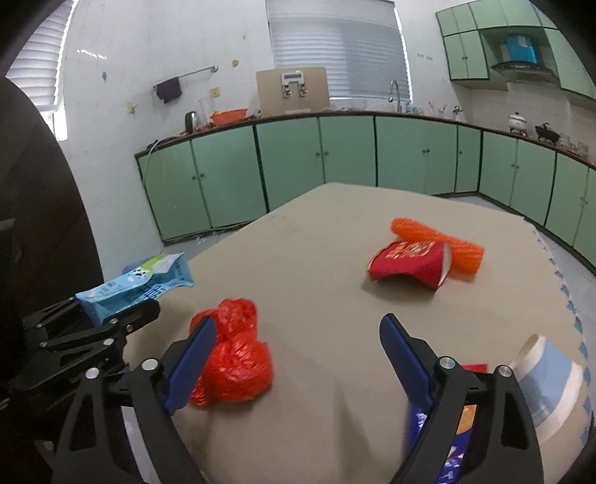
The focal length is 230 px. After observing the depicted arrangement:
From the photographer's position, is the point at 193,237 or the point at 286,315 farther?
the point at 193,237

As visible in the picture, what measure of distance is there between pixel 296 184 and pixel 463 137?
1713mm

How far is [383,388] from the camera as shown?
140 mm

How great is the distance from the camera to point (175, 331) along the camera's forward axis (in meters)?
0.214

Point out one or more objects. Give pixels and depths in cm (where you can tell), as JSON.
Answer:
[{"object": "crumpled red plastic bag", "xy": [233, 359], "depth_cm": 14.0}, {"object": "orange mesh sleeve", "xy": [440, 238]}, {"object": "flattened red paper cup", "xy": [410, 261], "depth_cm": 20.7}]

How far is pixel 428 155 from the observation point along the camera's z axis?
1.611 meters

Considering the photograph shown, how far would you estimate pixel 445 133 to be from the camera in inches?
59.90

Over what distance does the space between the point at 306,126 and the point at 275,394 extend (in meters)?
1.581

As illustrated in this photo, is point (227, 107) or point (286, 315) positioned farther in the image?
point (227, 107)

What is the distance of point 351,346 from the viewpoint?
17.9cm

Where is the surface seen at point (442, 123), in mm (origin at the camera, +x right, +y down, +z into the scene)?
(1259, -1141, 1473)

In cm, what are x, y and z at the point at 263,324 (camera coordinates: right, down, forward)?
(-3.4, 6.9, 21.4)

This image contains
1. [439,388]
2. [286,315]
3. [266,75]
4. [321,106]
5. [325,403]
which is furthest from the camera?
[321,106]

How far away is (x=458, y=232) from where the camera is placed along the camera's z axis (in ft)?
1.022

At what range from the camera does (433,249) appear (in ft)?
0.657

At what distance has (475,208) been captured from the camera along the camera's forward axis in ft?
1.261

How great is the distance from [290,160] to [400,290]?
1.454m

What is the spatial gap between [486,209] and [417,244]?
32.9 centimetres
